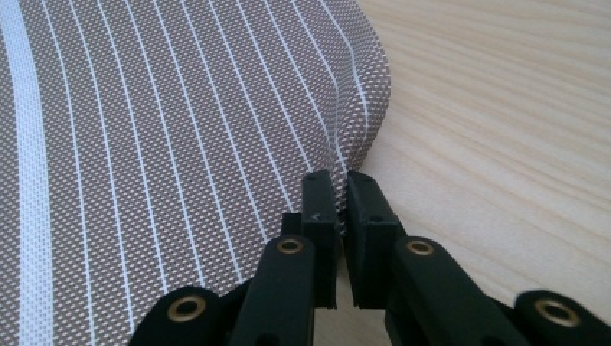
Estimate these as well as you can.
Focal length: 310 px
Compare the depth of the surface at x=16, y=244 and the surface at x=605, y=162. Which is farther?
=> The surface at x=605, y=162.
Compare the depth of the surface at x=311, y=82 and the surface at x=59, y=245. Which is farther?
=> The surface at x=311, y=82.
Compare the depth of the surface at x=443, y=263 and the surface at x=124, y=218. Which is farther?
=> The surface at x=124, y=218.
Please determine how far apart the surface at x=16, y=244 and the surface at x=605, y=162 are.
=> Roughly 22 centimetres.
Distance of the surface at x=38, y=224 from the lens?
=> Roughly 11 centimetres.
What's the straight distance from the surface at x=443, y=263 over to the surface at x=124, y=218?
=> Roughly 10 centimetres.
